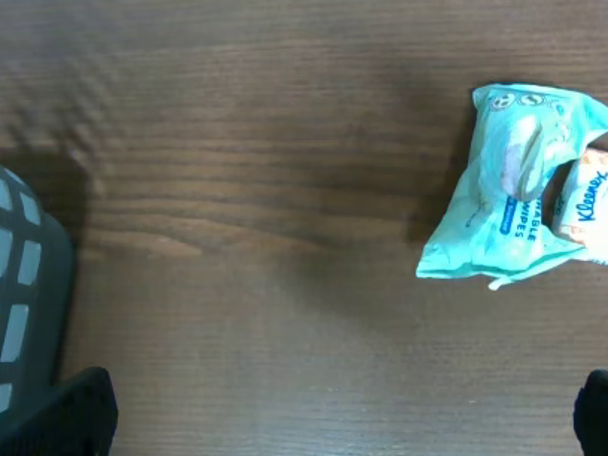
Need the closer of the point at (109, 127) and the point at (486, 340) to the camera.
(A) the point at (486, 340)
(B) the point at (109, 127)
(A) the point at (486, 340)
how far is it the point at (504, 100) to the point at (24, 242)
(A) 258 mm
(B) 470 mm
(A) 258 mm
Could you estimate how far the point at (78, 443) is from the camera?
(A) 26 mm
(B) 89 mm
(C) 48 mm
(B) 89 mm
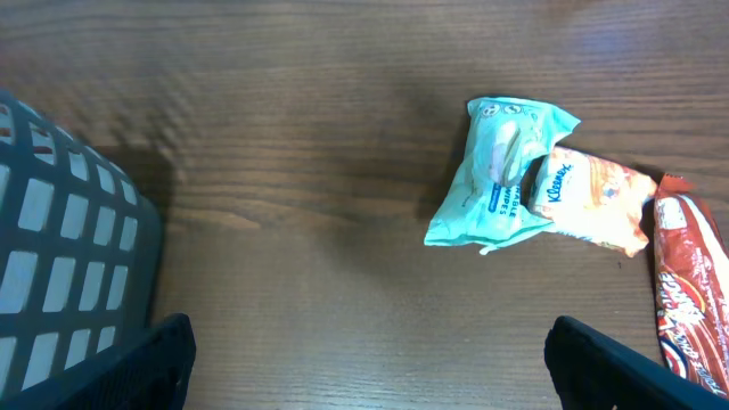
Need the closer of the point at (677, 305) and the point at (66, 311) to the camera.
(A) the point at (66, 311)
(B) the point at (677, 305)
(A) the point at (66, 311)
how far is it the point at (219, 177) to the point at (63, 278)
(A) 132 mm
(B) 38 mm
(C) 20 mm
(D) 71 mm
(A) 132 mm
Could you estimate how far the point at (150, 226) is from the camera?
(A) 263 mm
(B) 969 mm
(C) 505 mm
(A) 263 mm
